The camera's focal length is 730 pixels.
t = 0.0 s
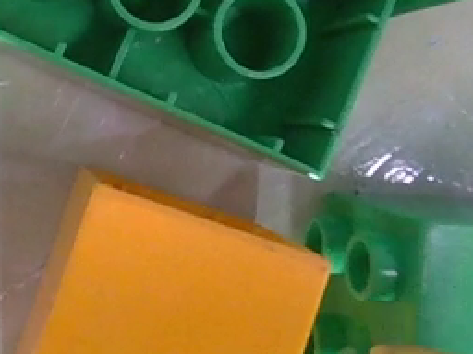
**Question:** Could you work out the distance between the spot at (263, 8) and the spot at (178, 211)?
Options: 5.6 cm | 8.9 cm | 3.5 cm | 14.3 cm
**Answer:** 3.5 cm

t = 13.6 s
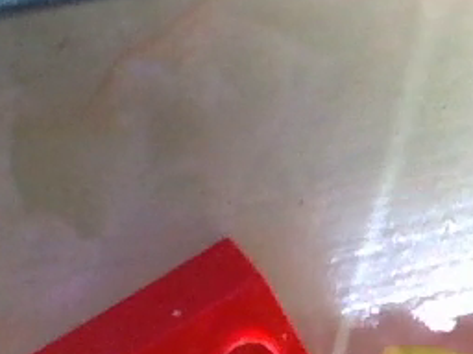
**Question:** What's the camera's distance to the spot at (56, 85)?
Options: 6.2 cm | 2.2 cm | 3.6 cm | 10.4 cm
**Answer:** 10.4 cm

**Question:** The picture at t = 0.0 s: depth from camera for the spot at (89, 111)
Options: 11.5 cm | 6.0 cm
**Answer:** 11.5 cm

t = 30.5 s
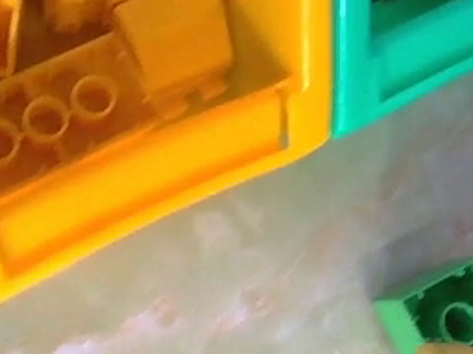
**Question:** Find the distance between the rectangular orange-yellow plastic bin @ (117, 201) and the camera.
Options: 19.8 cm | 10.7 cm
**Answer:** 19.8 cm

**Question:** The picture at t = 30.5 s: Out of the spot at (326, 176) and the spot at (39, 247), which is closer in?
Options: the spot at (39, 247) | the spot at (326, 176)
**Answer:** the spot at (39, 247)

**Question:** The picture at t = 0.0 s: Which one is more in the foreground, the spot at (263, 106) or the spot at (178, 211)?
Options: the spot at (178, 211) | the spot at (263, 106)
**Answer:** the spot at (178, 211)

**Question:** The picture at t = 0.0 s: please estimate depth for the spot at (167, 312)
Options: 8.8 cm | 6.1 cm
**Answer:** 8.8 cm

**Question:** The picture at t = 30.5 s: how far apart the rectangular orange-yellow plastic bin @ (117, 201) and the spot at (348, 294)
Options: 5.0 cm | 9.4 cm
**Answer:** 9.4 cm

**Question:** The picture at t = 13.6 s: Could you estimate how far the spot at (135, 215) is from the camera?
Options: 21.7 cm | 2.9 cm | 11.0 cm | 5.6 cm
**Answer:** 11.0 cm

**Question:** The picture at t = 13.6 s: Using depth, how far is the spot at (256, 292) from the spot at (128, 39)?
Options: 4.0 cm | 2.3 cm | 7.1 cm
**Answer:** 4.0 cm

